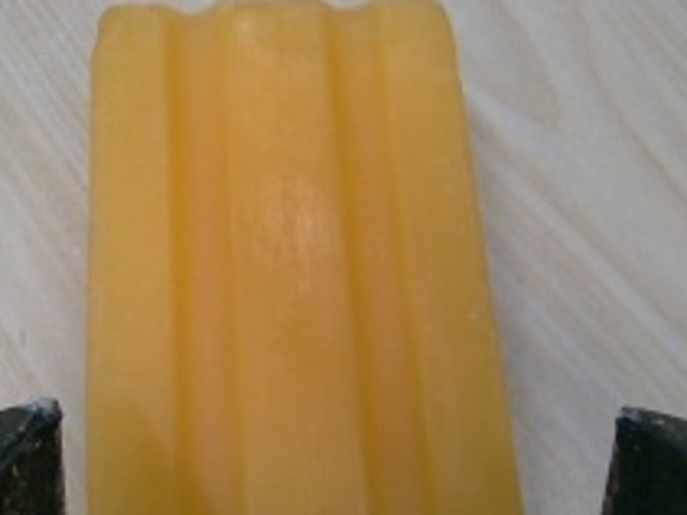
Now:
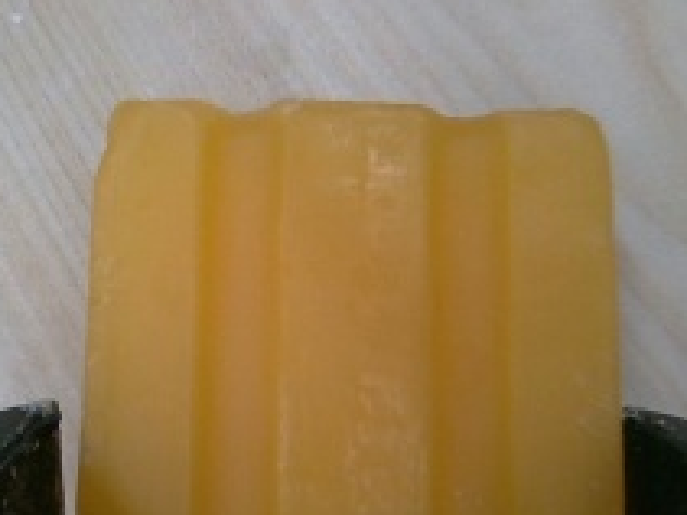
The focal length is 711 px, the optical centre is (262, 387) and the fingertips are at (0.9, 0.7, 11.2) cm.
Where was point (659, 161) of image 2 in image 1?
[496, 44]
